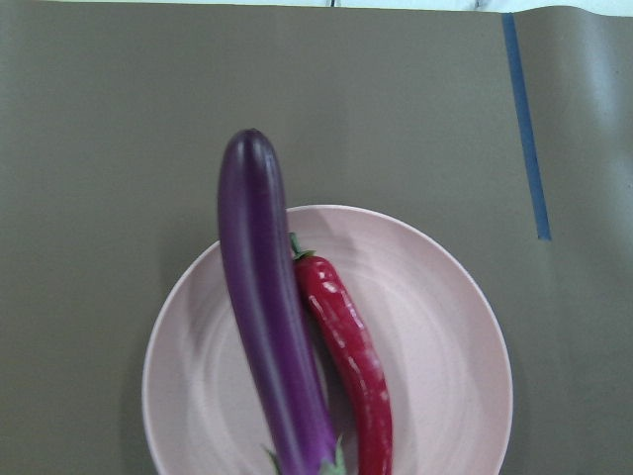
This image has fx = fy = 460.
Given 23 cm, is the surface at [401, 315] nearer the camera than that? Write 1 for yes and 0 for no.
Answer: 0
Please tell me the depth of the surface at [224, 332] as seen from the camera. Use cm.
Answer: About 30.1 cm
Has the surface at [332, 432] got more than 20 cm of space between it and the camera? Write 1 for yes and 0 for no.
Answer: 1
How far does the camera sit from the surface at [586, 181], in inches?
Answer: About 14.1 in
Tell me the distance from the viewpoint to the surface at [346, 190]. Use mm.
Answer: About 337 mm
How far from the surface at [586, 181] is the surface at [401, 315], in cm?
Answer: About 18.6 cm
